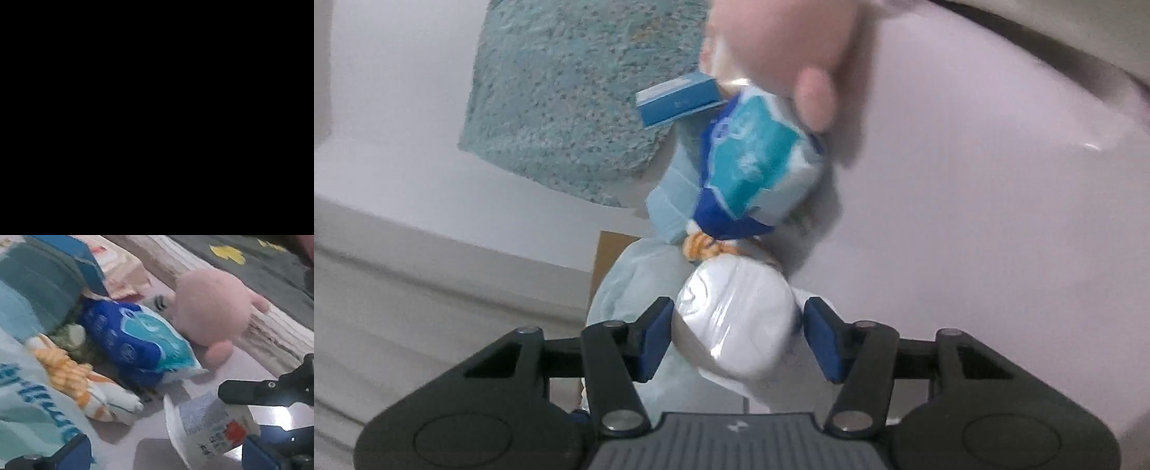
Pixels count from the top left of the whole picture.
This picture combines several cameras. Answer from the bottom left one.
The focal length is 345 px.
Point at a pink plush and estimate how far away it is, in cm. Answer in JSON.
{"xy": [210, 310], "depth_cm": 36.9}
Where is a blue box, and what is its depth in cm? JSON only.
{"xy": [68, 250], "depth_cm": 32.7}
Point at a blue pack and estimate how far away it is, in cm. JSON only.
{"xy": [136, 342], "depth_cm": 30.8}
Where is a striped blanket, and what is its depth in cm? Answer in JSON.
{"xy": [164, 250], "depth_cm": 49.9}
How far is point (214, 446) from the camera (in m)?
0.238
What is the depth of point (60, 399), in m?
0.214
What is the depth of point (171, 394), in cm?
35.0
